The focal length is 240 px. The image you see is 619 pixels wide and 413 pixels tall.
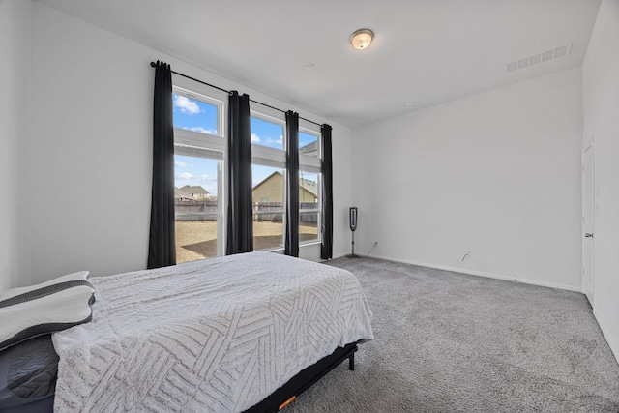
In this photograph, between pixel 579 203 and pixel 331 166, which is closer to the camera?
pixel 579 203

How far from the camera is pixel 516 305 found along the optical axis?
9.67 feet

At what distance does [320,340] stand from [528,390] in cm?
145

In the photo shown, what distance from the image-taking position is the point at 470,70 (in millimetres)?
3371

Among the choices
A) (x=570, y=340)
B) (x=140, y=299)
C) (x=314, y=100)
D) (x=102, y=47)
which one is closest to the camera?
(x=140, y=299)

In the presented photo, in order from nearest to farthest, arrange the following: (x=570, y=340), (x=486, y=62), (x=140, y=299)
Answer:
(x=140, y=299)
(x=570, y=340)
(x=486, y=62)

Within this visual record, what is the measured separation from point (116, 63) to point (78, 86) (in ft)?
1.55

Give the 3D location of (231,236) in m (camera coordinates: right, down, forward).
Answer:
(-1.13, 0.44, 3.51)

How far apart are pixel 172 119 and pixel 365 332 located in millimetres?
3127

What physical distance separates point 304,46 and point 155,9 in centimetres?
151

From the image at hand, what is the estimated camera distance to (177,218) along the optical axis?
10.3 feet

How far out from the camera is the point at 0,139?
1602 millimetres

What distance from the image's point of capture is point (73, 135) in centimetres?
239

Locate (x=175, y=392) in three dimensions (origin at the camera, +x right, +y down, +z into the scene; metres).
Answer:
(-0.53, 0.73, 0.95)

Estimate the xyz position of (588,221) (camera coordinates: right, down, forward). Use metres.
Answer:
(3.44, 0.18, 2.98)

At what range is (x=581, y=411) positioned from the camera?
143 cm

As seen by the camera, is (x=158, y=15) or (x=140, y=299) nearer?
(x=140, y=299)

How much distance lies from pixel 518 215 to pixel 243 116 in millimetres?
4552

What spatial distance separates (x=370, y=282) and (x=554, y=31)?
372 centimetres

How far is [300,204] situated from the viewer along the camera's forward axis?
5016 mm

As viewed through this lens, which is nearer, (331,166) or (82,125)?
(82,125)

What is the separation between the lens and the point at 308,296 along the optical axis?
1.51 metres

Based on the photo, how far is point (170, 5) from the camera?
2254mm
